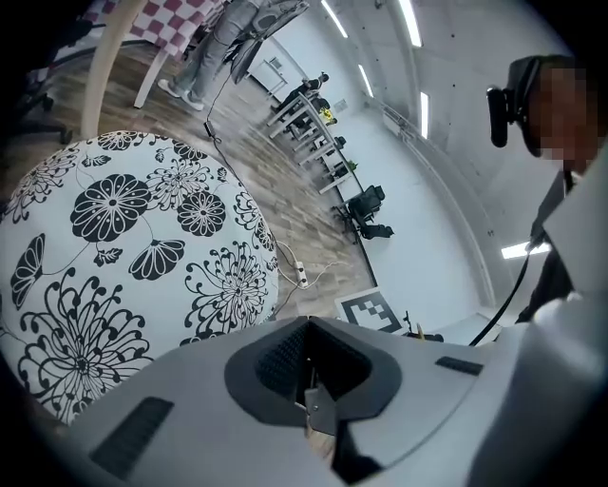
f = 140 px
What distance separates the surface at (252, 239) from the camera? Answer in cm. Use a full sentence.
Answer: The surface at (252, 239) appears at a camera distance of 23.9 centimeters.
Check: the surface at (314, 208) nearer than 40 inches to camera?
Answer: no
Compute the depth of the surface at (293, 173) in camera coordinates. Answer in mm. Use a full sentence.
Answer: The surface at (293, 173) is at a depth of 1934 millimeters.
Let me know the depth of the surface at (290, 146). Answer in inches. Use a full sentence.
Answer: The distance between the lens and the surface at (290, 146) is 98.8 inches.
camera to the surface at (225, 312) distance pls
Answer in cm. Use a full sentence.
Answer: From the viewpoint of this photo, the surface at (225, 312) is 15.6 centimeters away.
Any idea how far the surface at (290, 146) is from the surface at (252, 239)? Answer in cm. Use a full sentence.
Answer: The direct distance between the surface at (290, 146) and the surface at (252, 239) works out to 301.5 centimeters.
